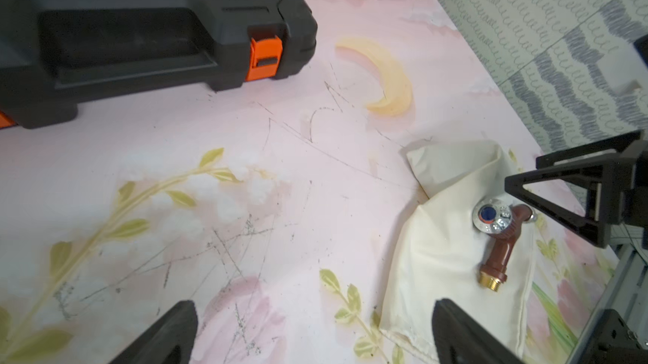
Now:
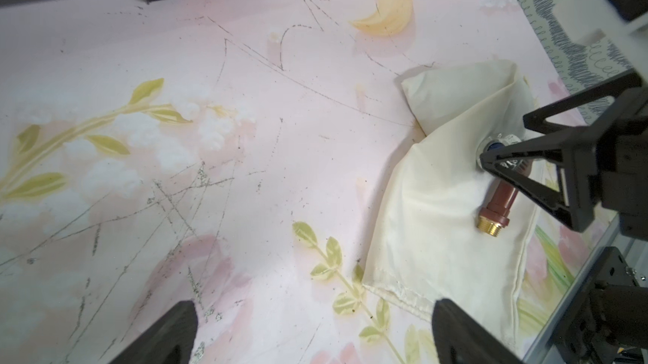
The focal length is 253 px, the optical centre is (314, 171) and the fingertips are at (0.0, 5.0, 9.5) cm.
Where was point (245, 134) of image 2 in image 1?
[282, 193]
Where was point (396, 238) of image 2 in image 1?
[407, 288]
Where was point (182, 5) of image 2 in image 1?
[239, 93]
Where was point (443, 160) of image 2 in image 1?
[445, 220]
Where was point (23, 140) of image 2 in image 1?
[122, 193]
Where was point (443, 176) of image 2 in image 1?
[445, 234]
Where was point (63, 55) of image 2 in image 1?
[155, 130]
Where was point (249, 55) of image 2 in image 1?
[287, 131]
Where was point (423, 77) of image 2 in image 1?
[424, 150]
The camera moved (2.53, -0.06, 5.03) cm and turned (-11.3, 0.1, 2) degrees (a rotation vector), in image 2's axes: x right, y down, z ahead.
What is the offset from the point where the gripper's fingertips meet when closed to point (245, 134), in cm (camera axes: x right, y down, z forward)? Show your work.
In image 1: (282, 193)
Lens distortion: small
With the camera's turn undone = (282, 193) rotated by (11.3, -0.1, -2) degrees = (281, 144)
Shift in x = 281 - 245 = 36 px
Pixels from centre = 281 - 314 = -33 px
Depth = (focal length * move right - pixels from centre * move ahead) / shift = (253 * 2.53 - (-33) * 5.03) / 36 = (640.09 - (-165.99)) / 36 = 806.08 / 36 = 22.4 cm
Right of the camera ≈ -6.1 cm
Down from the camera ≈ -3.0 cm
Offset = (right, down, depth) - fingertips = (-6.1, -3.0, 22.4) - (0.0, 5.0, 9.5) = (-6.1, -8.0, 12.9) cm
Between the fingers? no
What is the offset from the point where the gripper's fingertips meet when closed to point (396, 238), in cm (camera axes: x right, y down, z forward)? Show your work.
In image 1: (407, 288)
Lens distortion: small
With the camera's turn undone = (407, 288) rotated by (11.3, -0.1, -2) degrees = (403, 229)
Shift in y = 229 - 238 = -9 px, too small to triangulate
Depth ≈ 24.0 cm
Right of the camera ≈ 7.8 cm
Down from the camera ≈ 6.0 cm
Offset = (right, down, depth) - fingertips = (7.8, 6.0, 24.0) - (0.0, 5.0, 9.5) = (7.8, 1.0, 14.5) cm
Between the fingers? no
